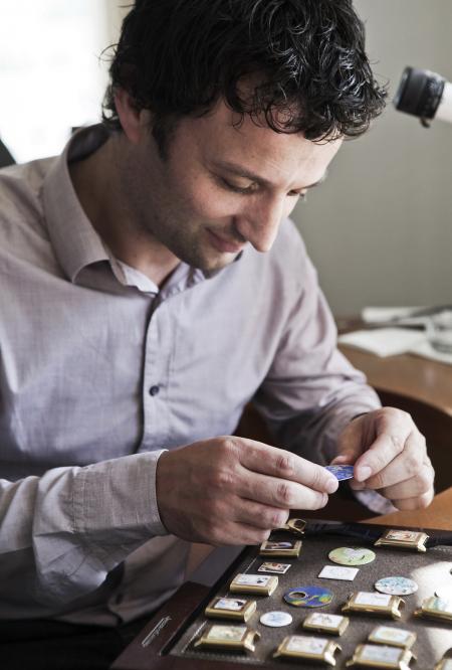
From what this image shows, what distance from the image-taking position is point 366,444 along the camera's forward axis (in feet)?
3.66

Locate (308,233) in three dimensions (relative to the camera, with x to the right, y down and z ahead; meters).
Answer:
(0.22, -0.27, 2.27)

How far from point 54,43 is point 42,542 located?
1719mm

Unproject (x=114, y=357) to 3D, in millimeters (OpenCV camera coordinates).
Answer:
(-156, 31, 1174)

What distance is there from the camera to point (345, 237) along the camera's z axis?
2.25 m

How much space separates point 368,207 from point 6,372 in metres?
1.33

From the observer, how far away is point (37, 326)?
1135mm

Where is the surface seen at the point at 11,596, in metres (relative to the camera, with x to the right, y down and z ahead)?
(-0.29, 0.35, 1.15)

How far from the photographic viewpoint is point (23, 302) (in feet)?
3.72

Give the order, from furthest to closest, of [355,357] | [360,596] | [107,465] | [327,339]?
[355,357], [327,339], [107,465], [360,596]

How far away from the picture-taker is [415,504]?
3.46ft

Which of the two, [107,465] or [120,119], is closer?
[107,465]

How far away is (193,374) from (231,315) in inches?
4.7

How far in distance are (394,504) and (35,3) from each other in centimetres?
179

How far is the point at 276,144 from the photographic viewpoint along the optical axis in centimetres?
100

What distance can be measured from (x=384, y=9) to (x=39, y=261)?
51.2 inches

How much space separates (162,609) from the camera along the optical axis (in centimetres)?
82

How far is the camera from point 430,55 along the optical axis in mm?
2055

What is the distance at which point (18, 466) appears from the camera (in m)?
1.17

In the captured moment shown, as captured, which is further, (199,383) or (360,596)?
(199,383)

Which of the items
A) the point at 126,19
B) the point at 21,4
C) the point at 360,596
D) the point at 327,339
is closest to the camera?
the point at 360,596

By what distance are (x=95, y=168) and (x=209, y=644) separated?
0.77 m
